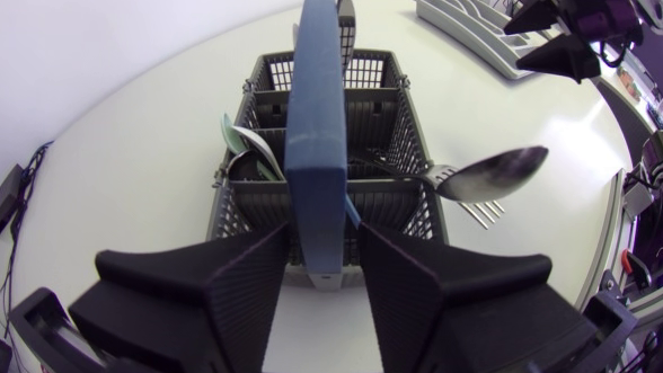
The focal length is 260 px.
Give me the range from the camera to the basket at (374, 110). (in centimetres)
25.7 cm
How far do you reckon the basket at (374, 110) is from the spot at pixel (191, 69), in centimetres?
43.0 cm
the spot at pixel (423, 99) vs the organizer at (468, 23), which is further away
The organizer at (468, 23)
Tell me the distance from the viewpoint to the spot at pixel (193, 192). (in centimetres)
29.8 cm
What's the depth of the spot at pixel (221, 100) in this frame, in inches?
15.2 in
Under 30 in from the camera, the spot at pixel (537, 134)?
Yes
